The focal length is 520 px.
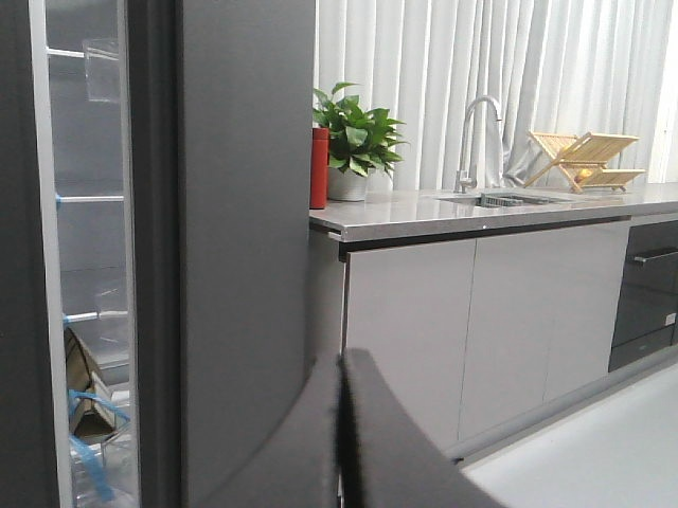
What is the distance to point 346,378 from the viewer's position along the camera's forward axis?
0.320ft

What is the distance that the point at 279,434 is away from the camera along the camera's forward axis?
0.080 metres

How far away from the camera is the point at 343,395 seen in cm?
9.2

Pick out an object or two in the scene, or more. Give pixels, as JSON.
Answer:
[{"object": "plant", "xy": [356, 138]}]

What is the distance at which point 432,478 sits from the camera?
0.068 m

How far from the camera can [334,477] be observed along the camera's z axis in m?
0.068

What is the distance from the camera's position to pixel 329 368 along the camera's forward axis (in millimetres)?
103

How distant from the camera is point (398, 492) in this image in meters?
0.065

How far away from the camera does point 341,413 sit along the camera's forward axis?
0.088 m
